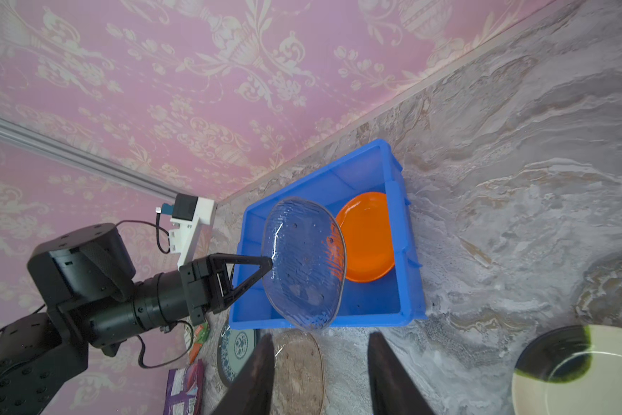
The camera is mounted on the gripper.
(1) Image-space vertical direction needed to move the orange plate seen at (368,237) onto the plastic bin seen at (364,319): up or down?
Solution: down
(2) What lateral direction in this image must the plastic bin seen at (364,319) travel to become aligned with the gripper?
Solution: left
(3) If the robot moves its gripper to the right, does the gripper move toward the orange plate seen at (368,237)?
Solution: yes
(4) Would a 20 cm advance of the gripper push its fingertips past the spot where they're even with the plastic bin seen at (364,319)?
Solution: yes
